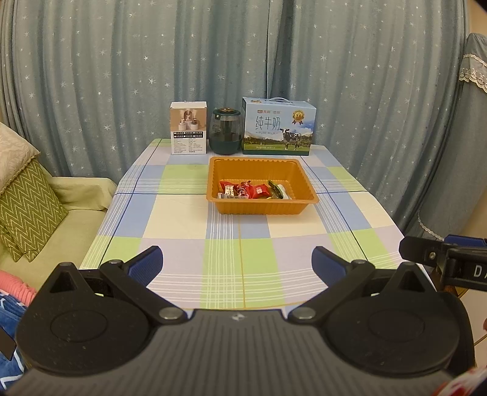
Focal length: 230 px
1. I need the width of the orange tray. (Unit: centimetres) Just the number.
27.3
2. Tell me the distance between the camera and the orange tray. (Unit: centimetres) Just the number.
68.7
3. Let me know the depth of the small white box at x=188, y=116. (Unit: centimetres) Just the number.
76.7
